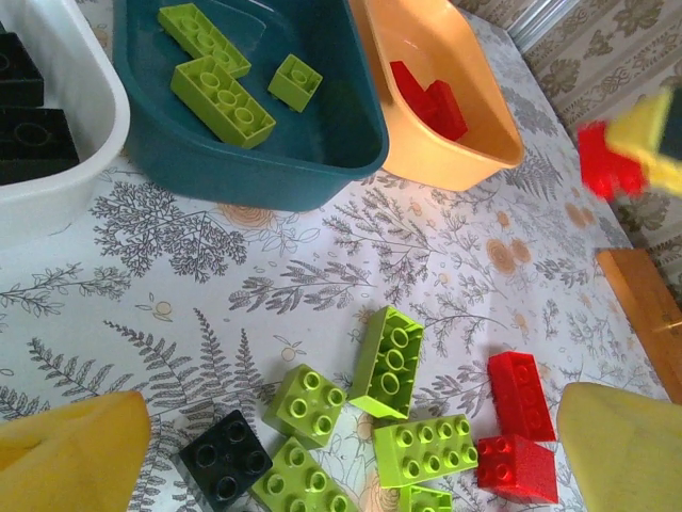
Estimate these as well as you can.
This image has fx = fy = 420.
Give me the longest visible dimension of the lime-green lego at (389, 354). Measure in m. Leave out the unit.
0.067

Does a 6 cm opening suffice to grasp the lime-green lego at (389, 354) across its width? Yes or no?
yes

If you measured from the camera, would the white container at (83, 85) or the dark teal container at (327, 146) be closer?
white container

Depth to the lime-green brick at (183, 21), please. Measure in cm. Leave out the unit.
29.9

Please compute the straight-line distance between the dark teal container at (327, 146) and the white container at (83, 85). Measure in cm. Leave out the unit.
16.9

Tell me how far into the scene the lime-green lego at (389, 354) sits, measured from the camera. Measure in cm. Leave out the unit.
26.2

